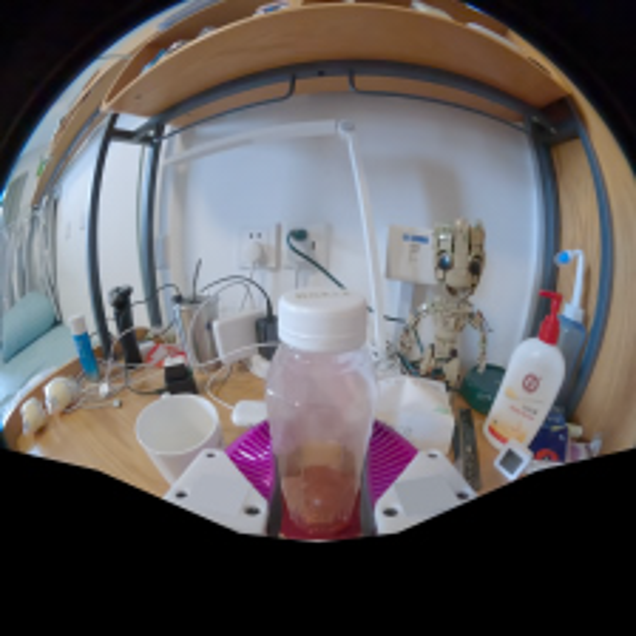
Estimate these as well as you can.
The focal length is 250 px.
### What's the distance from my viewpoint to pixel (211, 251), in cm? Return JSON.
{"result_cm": 45.9}

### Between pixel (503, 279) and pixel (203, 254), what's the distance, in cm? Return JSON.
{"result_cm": 59.0}

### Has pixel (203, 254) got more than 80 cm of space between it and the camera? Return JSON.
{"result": false}

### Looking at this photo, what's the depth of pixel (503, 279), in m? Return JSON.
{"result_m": 0.352}

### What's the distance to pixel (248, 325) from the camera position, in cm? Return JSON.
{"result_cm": 37.4}

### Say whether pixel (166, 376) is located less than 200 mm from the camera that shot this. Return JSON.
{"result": false}

